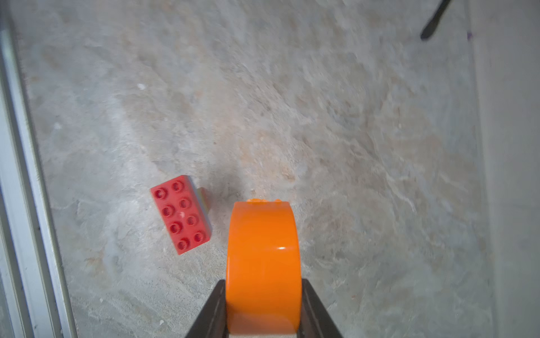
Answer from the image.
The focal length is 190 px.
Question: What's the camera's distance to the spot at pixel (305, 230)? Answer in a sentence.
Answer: I'd say 0.306 m.

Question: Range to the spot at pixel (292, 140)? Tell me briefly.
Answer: Close to 0.303 m.

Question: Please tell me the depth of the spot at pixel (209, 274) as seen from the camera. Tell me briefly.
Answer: 0.279 m, roughly.

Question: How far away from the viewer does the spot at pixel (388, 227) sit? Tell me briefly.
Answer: Close to 0.334 m.

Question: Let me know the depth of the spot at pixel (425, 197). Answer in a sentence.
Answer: Its depth is about 0.349 m.

